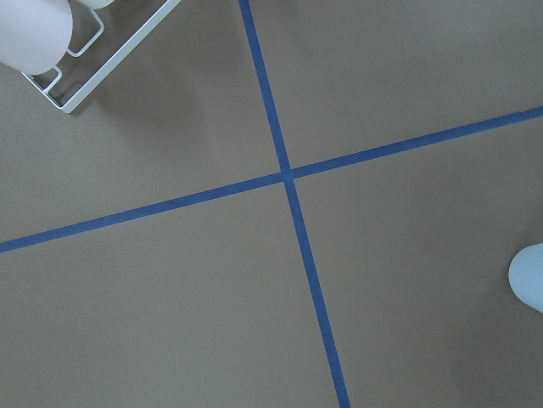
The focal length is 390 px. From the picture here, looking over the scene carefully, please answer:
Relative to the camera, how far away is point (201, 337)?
38.1 cm

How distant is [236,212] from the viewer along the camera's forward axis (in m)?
0.389

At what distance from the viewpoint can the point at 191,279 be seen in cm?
38.6

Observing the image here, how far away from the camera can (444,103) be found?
38.3 cm

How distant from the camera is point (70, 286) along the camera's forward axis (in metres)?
0.394

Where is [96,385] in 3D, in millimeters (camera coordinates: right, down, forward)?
(-171, 175, 384)

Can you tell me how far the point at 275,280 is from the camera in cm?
38.1

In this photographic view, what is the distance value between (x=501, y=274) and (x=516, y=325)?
0.049m

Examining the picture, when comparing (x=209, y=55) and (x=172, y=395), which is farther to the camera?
(x=209, y=55)

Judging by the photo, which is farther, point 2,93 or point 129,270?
point 2,93

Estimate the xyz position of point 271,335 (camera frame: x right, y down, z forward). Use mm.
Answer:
(-1, 123, 377)

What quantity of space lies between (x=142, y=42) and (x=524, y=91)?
1.261 ft

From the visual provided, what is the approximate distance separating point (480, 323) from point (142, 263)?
32.7 centimetres

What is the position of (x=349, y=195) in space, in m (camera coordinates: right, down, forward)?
(0.076, -0.010, 0.383)

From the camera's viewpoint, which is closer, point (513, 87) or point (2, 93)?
point (513, 87)

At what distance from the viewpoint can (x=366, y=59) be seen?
0.393 meters

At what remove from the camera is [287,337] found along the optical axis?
37.5 cm

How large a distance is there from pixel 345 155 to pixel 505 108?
0.521 ft

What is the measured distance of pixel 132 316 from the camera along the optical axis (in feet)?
1.270

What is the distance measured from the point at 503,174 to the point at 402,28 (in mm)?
173

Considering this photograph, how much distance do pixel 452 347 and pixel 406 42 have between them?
0.972ft
